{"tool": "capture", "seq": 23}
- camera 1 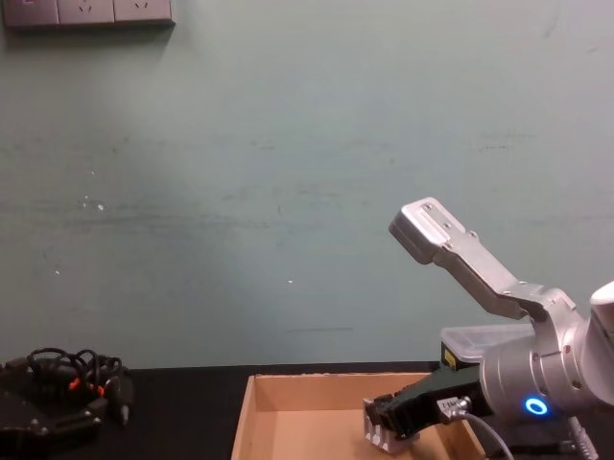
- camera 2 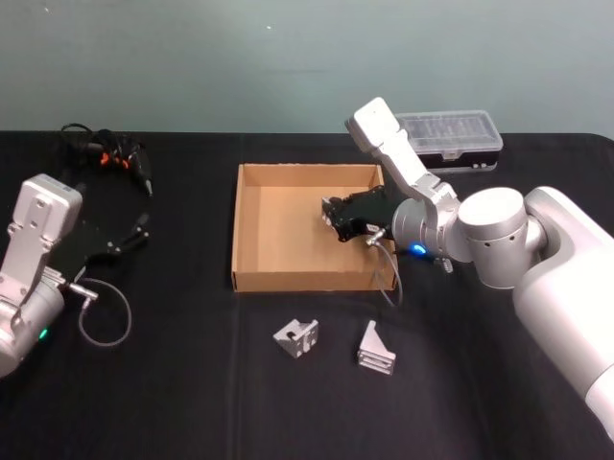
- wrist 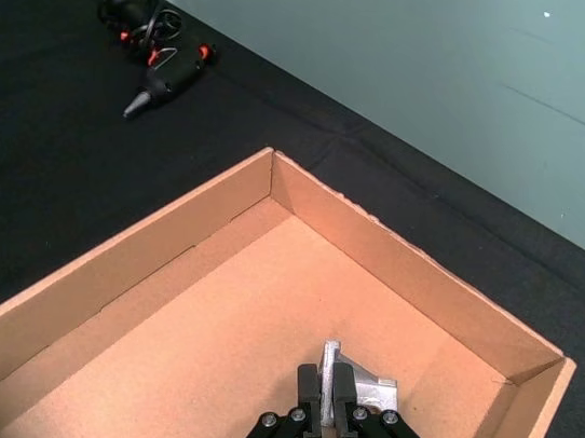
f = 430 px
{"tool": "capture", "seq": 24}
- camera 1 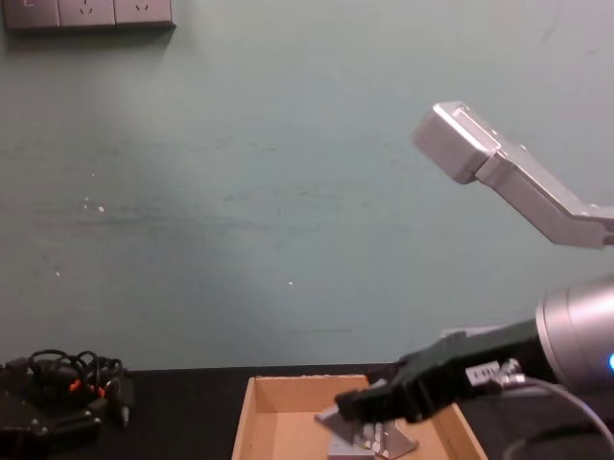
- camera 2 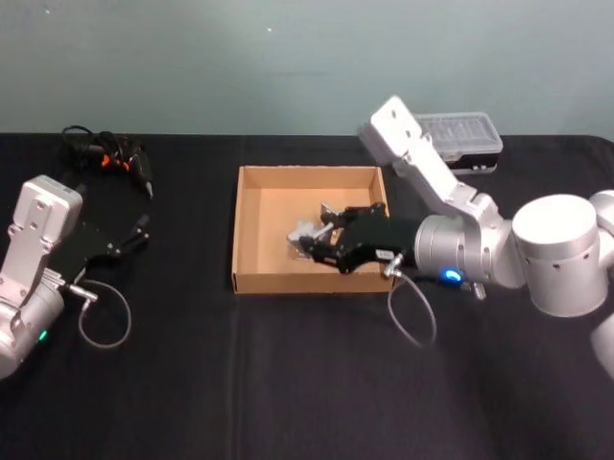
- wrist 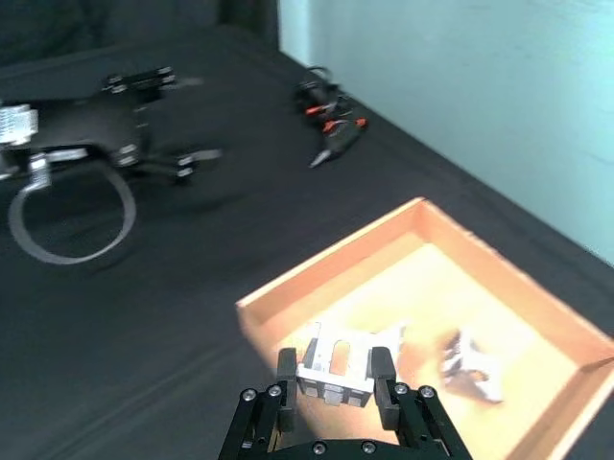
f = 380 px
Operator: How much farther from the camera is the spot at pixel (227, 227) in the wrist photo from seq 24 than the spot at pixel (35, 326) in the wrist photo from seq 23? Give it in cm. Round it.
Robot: 18 cm
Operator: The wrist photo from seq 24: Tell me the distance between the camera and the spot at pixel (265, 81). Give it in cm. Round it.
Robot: 58 cm
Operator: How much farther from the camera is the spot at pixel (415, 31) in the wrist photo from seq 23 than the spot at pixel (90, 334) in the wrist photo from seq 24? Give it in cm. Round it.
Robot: 30 cm
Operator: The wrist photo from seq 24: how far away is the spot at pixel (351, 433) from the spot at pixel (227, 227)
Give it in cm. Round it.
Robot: 22 cm
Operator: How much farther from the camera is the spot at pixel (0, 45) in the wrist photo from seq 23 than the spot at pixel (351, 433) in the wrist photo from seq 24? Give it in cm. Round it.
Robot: 13 cm
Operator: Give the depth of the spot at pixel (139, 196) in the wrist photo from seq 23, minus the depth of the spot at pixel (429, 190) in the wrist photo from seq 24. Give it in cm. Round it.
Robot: -15 cm
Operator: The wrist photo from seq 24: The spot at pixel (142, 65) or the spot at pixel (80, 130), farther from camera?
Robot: The spot at pixel (142, 65)
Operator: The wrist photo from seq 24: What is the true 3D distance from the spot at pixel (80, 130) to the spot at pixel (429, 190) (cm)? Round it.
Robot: 34 cm
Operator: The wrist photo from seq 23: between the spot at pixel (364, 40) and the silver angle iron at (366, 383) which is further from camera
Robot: The spot at pixel (364, 40)
